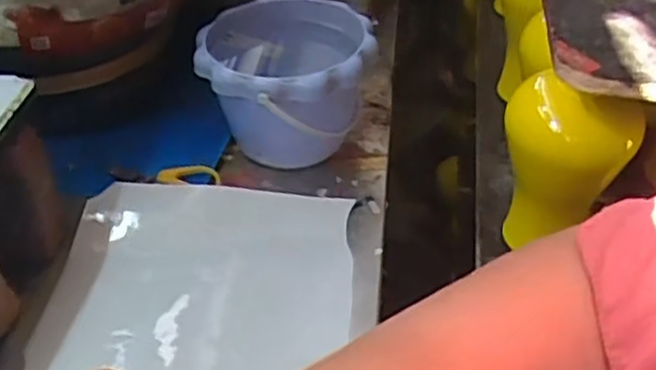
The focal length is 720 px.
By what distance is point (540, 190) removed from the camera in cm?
59.8

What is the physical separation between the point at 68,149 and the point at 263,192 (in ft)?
0.67

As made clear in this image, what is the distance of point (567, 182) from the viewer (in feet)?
1.94

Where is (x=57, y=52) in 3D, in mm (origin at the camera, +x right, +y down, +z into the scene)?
(-224, -110, 579)

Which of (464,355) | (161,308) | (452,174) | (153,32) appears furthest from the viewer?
(452,174)

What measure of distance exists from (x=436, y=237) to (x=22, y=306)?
0.69 meters

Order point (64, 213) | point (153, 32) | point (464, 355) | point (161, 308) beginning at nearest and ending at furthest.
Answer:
point (464, 355) < point (161, 308) < point (64, 213) < point (153, 32)

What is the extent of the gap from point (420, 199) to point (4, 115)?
78.6 centimetres

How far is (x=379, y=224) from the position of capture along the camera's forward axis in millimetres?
610

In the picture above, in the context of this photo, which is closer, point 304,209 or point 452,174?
point 304,209

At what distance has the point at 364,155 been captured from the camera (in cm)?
67.9

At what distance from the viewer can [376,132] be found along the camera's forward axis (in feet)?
2.30

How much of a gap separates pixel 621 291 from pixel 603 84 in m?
0.21

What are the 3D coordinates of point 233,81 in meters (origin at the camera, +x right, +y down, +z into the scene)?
(-0.077, -0.084, 0.574)

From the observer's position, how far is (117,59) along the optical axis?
0.65 m

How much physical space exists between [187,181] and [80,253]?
0.356 ft

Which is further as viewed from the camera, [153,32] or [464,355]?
[153,32]

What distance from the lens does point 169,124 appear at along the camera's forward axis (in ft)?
2.46

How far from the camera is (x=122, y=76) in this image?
2.233 feet

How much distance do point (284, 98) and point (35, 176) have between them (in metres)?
0.20

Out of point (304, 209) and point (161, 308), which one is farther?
point (304, 209)

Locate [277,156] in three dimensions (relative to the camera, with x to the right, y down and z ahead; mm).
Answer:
(-47, -26, 650)

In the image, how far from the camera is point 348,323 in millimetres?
543
